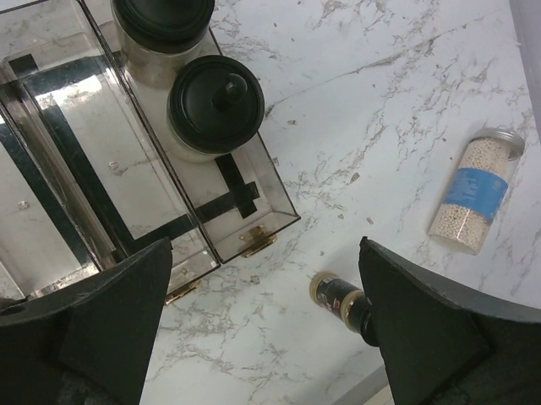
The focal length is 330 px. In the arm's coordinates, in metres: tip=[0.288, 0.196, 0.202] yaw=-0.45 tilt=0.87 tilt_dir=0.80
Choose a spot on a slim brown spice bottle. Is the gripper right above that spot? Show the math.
Slim brown spice bottle: pixel (342, 297)
Where the gripper would land: (199, 215)
Error right in the picture ≈ 0.126 m
Error up in the picture ≈ -0.079 m
Picture right, in the arm's axes = (cos(yaw), sin(yaw)) = (cos(-0.45), sin(-0.45)) = (0.900, -0.435)
Picture up, in the arm's axes = (-sin(yaw), cos(yaw)) = (0.435, 0.900)
Move = error right × picture right + error up × picture up = 0.126 × (0.900, -0.435) + (-0.079) × (0.435, 0.900) = (0.079, -0.126) m
Target = tip + move = (0.288, 0.196) + (0.079, -0.126) = (0.367, 0.070) m
Distance to move = √(0.079² + (-0.126)²) = 0.149 m
Lined up (within 0.02 m)? 0.149 ≥ 0.02, so no
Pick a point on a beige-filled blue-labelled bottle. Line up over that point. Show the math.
Beige-filled blue-labelled bottle: pixel (473, 190)
Where the gripper would land: (199, 215)
Error right in the picture ≈ 0.312 m
Error up in the picture ≈ 0.022 m
Picture right, in the arm's axes = (cos(yaw), sin(yaw)) = (cos(-0.45), sin(-0.45)) = (0.900, -0.435)
Picture up, in the arm's axes = (-sin(yaw), cos(yaw)) = (0.435, 0.900)
Move = error right × picture right + error up × picture up = 0.312 × (0.900, -0.435) + 0.022 × (0.435, 0.900) = (0.290, -0.116) m
Target = tip + move = (0.288, 0.196) + (0.290, -0.116) = (0.578, 0.080) m
Distance to move = √(0.290² + (-0.116)²) = 0.312 m
Lined up before moving (within 0.02 m)? 0.312 ≥ 0.02, so no
